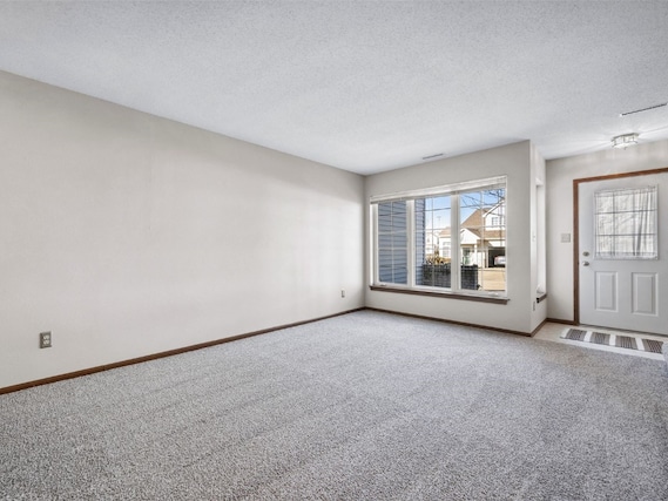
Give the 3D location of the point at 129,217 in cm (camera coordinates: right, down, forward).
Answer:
(-198, -32, 307)

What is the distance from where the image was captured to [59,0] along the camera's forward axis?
1749mm

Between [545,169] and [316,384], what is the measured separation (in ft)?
15.3

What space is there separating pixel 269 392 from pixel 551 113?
3.70 meters

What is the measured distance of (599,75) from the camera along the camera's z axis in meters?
2.63

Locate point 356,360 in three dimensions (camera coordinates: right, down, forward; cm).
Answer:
(21, 109, 323)

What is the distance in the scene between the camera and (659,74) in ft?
8.63

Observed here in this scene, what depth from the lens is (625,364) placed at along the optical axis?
320 cm

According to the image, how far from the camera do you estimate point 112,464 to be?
162 cm

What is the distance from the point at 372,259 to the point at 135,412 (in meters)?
4.35

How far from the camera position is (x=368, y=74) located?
2.55 metres

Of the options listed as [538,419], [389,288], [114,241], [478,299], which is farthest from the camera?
[389,288]

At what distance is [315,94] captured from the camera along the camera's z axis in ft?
9.40

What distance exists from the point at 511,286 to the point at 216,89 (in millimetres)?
4097

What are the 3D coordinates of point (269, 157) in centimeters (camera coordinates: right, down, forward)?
(-88, -125, 435)

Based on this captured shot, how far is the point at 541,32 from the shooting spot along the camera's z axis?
210 centimetres

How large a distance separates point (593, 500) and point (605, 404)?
3.93 feet

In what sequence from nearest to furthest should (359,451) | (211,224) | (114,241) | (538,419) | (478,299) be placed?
(359,451), (538,419), (114,241), (211,224), (478,299)

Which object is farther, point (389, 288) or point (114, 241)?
point (389, 288)

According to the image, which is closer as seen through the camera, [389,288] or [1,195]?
[1,195]

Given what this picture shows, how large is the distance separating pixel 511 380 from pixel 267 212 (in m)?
3.22

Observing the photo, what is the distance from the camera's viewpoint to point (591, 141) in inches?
165

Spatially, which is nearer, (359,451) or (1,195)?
(359,451)
